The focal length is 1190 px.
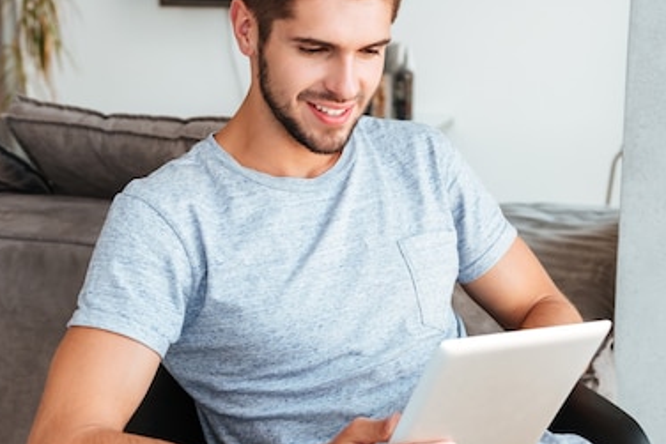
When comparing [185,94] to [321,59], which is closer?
[321,59]

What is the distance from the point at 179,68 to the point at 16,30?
0.81m

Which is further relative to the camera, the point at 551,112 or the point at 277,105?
the point at 551,112

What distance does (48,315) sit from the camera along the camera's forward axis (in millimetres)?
2014

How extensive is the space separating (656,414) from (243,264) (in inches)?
32.3

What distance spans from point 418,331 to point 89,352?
400 millimetres

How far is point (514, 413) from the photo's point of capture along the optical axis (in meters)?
1.19

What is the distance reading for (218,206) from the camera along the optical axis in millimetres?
1358

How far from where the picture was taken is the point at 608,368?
5.87 feet

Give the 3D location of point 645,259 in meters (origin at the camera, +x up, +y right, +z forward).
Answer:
(-0.06, 0.46, 1.77)

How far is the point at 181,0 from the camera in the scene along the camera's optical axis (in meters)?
5.39

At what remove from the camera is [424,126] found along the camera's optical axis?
1.58 meters

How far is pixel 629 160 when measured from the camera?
1.74 metres

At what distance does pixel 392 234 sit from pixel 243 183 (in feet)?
0.62

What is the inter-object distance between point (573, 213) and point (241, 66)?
3.38 metres

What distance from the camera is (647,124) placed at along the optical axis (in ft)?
5.63

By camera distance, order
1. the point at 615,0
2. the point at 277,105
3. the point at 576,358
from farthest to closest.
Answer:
the point at 615,0 → the point at 277,105 → the point at 576,358

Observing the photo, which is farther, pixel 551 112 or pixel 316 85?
pixel 551 112

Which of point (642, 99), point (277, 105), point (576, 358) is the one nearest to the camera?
point (576, 358)

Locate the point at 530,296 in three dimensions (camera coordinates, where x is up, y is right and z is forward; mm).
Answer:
(-96, 256, 1551)

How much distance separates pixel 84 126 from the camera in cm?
205

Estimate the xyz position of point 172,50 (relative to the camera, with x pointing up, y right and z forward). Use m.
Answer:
(0.81, -0.76, 5.63)
